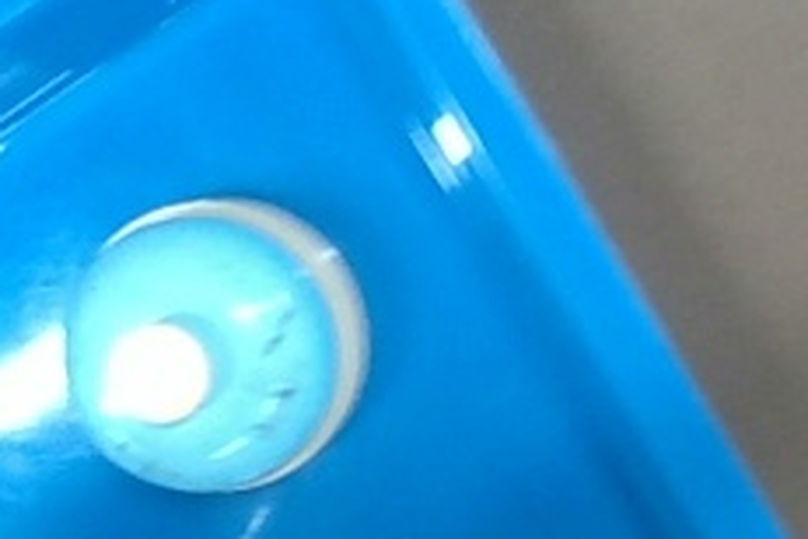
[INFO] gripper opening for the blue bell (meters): 0.06
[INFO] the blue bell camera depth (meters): 0.27
